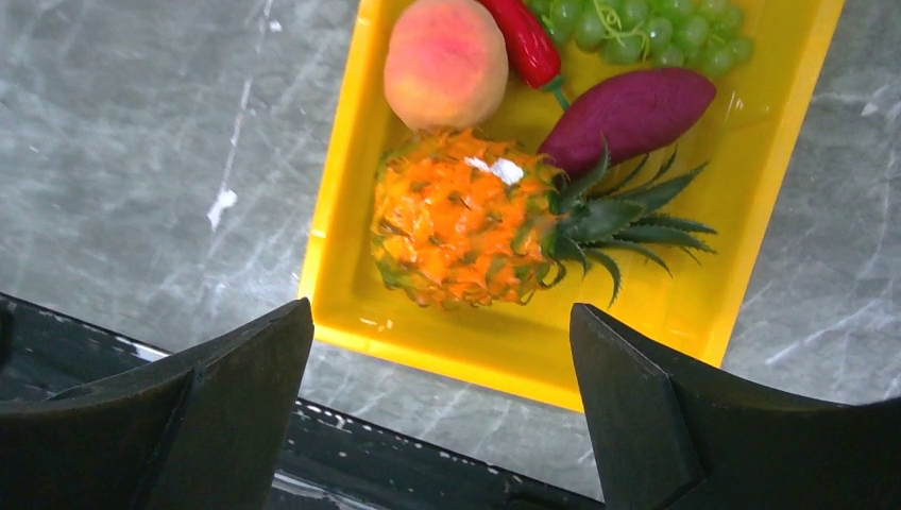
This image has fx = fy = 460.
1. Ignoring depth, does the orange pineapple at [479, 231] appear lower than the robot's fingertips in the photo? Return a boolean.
False.
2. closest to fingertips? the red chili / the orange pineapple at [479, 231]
Nearer: the orange pineapple
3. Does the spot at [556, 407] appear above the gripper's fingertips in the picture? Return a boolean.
False.
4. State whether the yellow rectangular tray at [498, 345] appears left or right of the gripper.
For the yellow rectangular tray, it's right.
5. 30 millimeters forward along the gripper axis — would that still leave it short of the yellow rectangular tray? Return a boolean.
true
